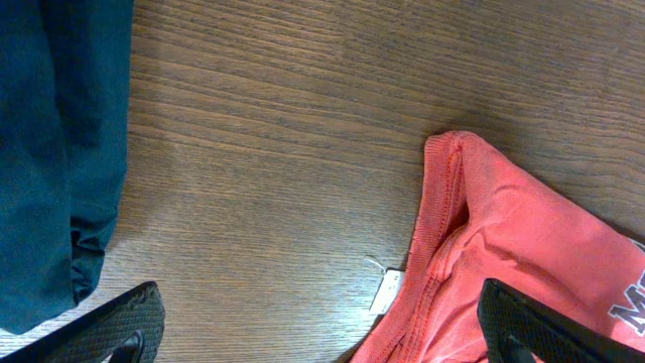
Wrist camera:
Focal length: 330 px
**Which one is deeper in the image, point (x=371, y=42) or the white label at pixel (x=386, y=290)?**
the white label at pixel (x=386, y=290)

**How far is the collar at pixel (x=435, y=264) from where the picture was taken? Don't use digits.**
nineteen centimetres

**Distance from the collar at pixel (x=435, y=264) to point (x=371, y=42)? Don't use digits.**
thirteen centimetres

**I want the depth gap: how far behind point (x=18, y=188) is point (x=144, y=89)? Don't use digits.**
three centimetres

